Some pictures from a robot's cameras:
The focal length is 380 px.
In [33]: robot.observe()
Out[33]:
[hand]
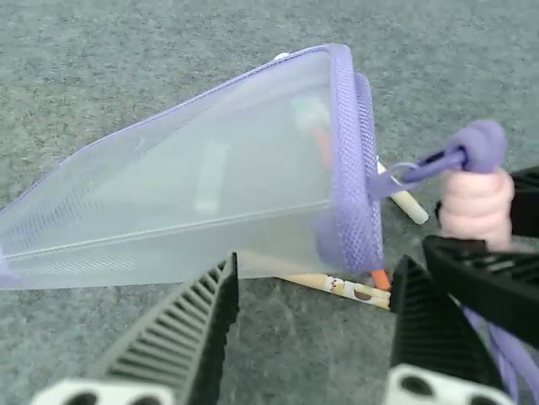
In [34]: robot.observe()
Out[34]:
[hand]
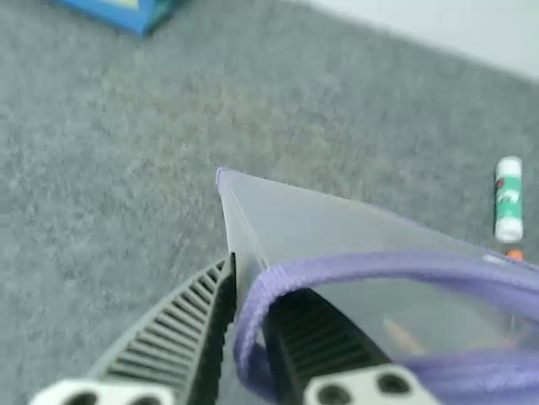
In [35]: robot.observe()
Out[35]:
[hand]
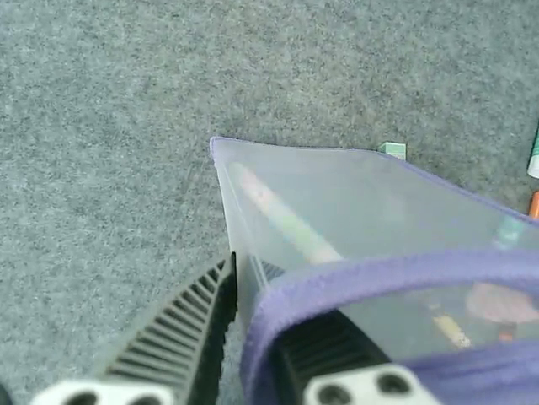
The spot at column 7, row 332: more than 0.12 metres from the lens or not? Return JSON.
{"estimate": true}
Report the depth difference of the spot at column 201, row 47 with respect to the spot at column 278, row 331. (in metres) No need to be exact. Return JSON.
{"estimate_m": 0.20}
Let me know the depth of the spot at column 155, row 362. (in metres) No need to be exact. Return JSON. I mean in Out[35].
{"estimate_m": 0.08}
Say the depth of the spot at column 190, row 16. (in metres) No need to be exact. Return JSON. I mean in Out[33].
{"estimate_m": 0.38}
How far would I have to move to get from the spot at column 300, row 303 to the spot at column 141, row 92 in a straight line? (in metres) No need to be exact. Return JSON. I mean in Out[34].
{"estimate_m": 0.31}
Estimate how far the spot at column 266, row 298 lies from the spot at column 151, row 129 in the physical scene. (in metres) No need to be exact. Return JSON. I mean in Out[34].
{"estimate_m": 0.27}
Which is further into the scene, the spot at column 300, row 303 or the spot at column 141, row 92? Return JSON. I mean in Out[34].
{"estimate": "spot at column 141, row 92"}
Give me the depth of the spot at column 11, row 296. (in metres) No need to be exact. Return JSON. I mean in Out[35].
{"estimate_m": 0.26}
